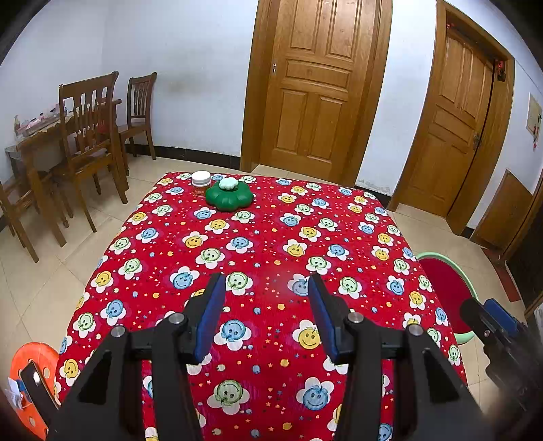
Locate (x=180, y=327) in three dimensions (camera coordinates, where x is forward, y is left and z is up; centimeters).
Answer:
(6.7, 3.5, -4.1)

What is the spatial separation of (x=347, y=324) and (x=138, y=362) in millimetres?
88

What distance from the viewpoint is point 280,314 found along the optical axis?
234 mm

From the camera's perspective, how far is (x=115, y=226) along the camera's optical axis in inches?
42.24

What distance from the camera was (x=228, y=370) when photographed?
170 mm

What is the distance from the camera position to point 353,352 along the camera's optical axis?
0.201 feet

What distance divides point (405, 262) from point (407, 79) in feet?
4.81

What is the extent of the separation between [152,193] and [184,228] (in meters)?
0.15

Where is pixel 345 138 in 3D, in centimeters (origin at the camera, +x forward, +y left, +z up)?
(158.9, -62.4, 69.3)

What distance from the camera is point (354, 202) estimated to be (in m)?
0.48

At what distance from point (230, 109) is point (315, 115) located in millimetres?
693

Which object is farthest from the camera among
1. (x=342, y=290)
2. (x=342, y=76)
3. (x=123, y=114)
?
(x=123, y=114)

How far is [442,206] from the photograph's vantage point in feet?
5.44

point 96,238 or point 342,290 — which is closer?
point 342,290

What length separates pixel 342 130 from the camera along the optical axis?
1562 mm

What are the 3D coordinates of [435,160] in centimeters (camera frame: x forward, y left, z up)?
(143.9, -152.5, 56.8)

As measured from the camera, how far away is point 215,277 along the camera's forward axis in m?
0.11

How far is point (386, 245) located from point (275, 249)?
219 mm

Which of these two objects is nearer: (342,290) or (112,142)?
(342,290)

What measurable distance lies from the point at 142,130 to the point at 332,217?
1.99 meters

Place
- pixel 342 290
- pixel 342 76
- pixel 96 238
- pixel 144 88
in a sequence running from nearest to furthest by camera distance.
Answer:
1. pixel 342 290
2. pixel 96 238
3. pixel 342 76
4. pixel 144 88

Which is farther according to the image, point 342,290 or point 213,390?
point 342,290

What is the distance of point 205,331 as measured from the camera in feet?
0.24
